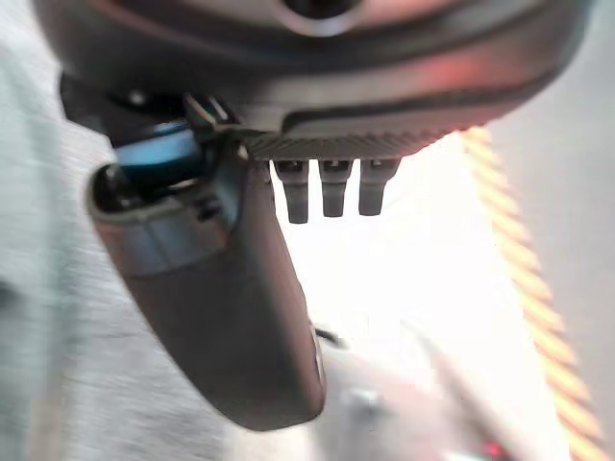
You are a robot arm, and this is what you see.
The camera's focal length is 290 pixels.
**I'd like the distance from the camera to the spot at (418,36).
a. 3 cm b. 1 cm c. 4 cm d. 2 cm**
c

**So how far is the spot at (201,316) from the spot at (391,41)?
a. 4 cm b. 3 cm c. 6 cm**
c

**What is the depth value of the spot at (222,131)?
a. 23 cm b. 11 cm c. 47 cm d. 6 cm**
d

